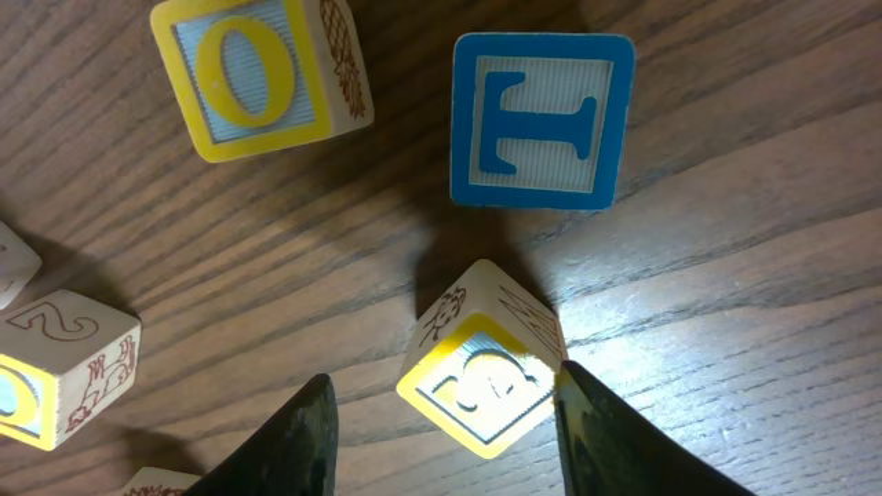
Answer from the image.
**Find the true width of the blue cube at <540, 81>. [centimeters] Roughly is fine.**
3 cm

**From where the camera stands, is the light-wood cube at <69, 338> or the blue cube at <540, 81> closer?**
The blue cube

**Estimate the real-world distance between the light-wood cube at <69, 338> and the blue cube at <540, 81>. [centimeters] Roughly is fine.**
15 cm

